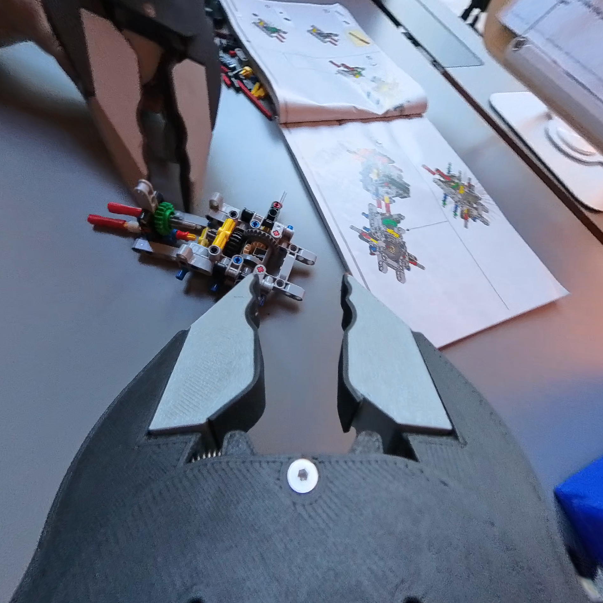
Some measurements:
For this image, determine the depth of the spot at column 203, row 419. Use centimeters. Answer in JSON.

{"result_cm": 6.4}

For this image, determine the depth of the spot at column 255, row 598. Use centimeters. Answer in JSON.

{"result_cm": 3.7}

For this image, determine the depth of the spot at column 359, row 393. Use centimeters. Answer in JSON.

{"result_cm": 7.0}

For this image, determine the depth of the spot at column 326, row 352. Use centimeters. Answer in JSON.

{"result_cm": 18.1}

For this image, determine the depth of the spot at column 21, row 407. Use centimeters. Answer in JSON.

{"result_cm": 13.9}

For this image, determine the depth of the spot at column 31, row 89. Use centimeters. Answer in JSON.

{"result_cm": 22.7}

